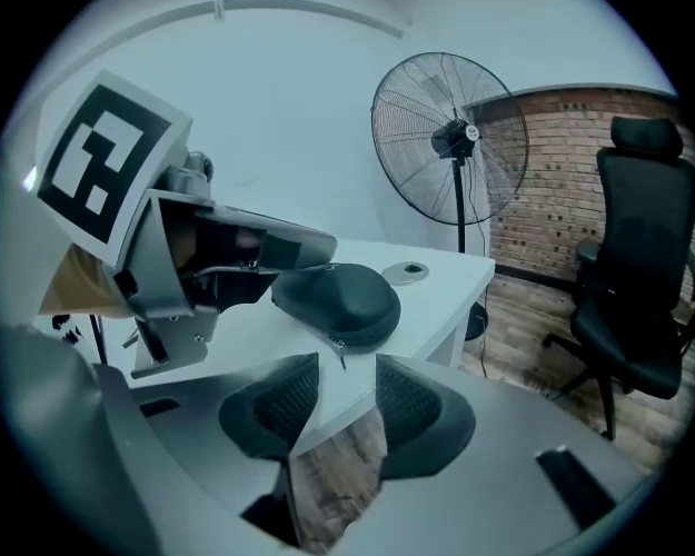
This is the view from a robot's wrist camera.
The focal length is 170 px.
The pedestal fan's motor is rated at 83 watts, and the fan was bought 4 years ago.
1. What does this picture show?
A fisheye view from a gripper shows a dark zippered case on a white table, with another gripper bearing a black and white marker on the left and a fan and an office chair in the background.
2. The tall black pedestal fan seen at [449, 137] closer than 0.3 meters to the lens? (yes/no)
No
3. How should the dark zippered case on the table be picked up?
Grip its sides gently, without crushing it
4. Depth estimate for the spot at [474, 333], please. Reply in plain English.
It's roughly 0.883 meters from the lens.
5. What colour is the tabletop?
White
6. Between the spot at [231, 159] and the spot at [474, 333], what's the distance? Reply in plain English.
About 1.475 meters, straight-line.
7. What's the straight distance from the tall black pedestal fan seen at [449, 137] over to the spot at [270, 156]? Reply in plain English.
Close to 0.716 meters.
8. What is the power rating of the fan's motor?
The fan's motor is rated at 83 watts.
